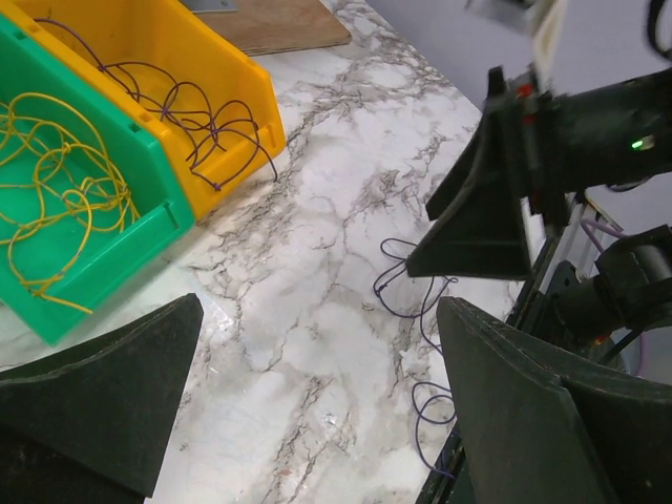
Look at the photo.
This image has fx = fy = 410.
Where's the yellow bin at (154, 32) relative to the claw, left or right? Looks like left.
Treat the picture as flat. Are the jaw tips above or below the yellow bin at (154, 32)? The jaw tips appear below the yellow bin at (154, 32) in the picture.
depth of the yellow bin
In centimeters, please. Depth: 34.7 centimetres.
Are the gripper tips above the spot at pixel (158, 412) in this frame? Yes.
